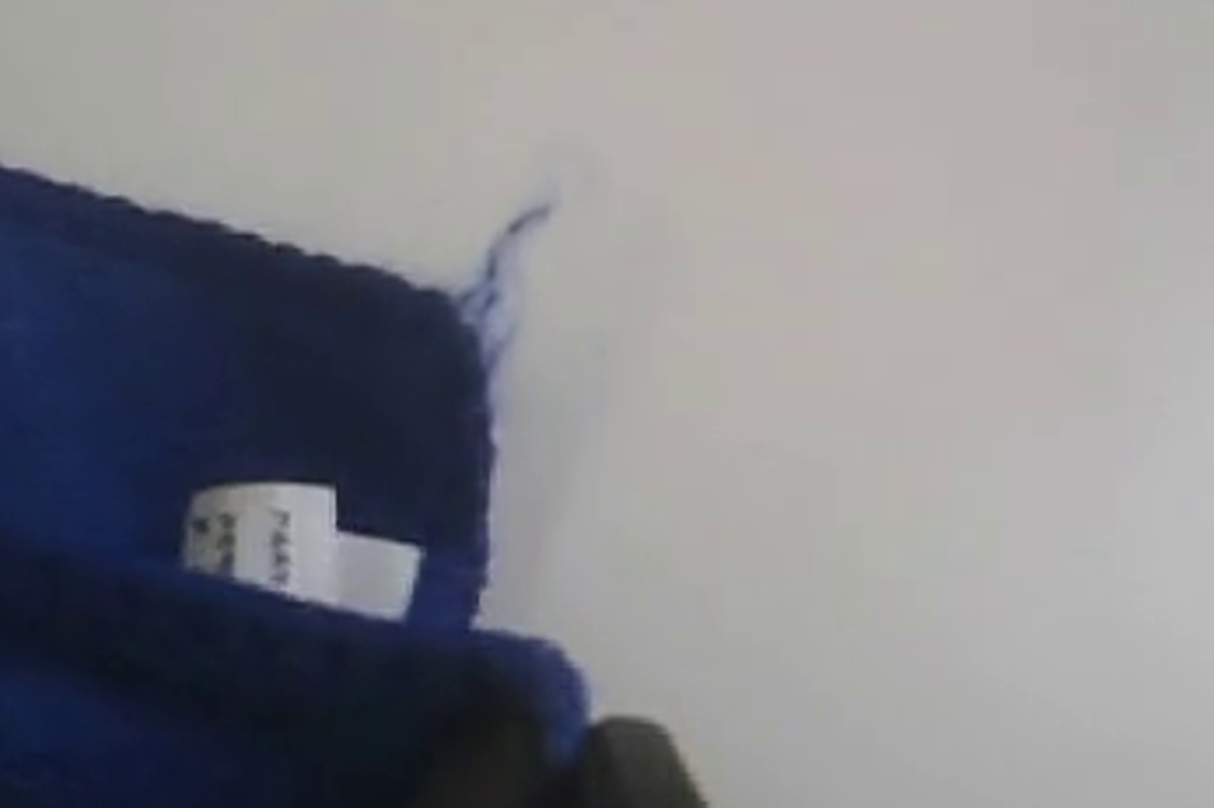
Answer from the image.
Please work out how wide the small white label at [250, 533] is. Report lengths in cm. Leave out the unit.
1.3
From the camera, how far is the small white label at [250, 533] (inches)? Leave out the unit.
5.8
